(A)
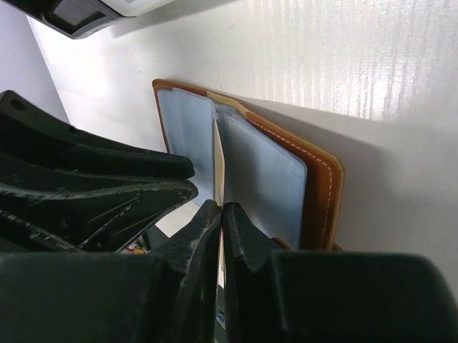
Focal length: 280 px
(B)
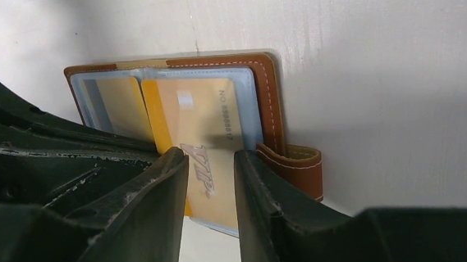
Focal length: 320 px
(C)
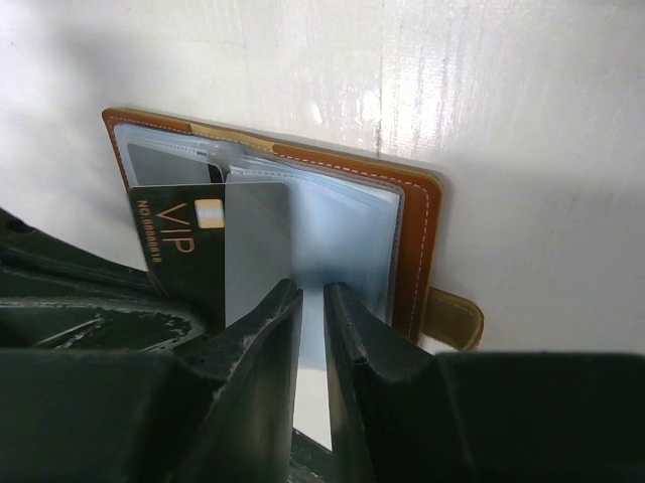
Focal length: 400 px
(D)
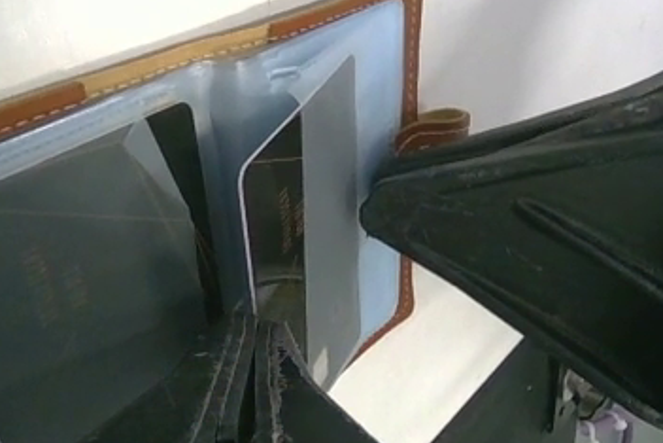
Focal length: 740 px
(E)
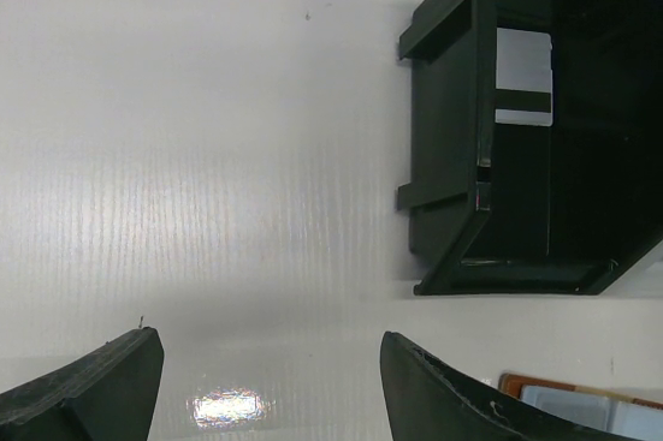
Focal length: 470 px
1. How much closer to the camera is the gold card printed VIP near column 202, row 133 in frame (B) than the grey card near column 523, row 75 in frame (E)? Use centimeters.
13.1 centimeters
